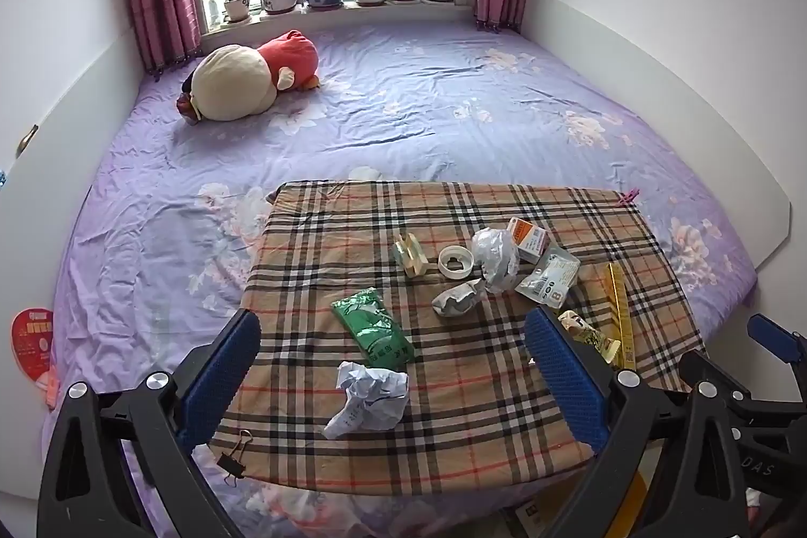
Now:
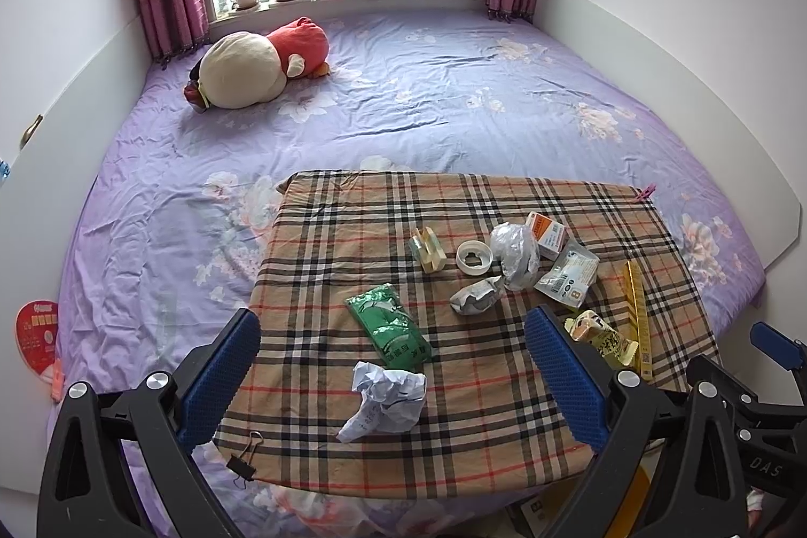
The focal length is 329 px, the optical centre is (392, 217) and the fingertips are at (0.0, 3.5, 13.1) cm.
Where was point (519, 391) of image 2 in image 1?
[501, 390]
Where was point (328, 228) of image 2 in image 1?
[315, 235]
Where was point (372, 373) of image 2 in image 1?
[355, 372]
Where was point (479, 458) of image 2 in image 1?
[463, 455]
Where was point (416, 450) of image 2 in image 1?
[400, 447]
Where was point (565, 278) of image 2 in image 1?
[545, 280]
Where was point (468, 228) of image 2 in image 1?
[450, 234]
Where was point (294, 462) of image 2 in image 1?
[282, 460]
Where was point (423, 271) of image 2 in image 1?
[406, 276]
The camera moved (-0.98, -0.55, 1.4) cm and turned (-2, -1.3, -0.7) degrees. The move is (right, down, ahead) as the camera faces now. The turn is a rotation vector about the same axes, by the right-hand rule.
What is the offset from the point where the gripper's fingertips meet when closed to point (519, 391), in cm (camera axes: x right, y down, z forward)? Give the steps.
Match in image 1: (501, 390)
Lens distortion: too large to triangulate
Depth by eye ≈ 25.0 cm
Right of the camera ≈ 11.4 cm
Down from the camera ≈ 15.7 cm
From the fingertips = (right, down, depth) − fingertips = (11.4, 15.7, 25.0) − (0.0, 3.5, 13.1) = (11.4, 12.2, 11.9) cm
Would closing now pinch that exact spot? no
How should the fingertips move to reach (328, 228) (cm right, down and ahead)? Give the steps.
Match in image 1: (315, 235)
Lens distortion: small
Without the rotation = (315, 235) rotated by (2, 1.3, 0.7) degrees = (323, 223)
Shift in x = 323 − 328 = -5 px, too small to triangulate
Depth by eye ≈ 38.1 cm
Right of the camera ≈ -7.6 cm
Down from the camera ≈ 1.3 cm
From the fingertips = (right, down, depth) − fingertips = (-7.6, 1.3, 38.1) − (0.0, 3.5, 13.1) = (-7.6, -2.2, 25.0) cm
Would closing now pinch that exact spot? no
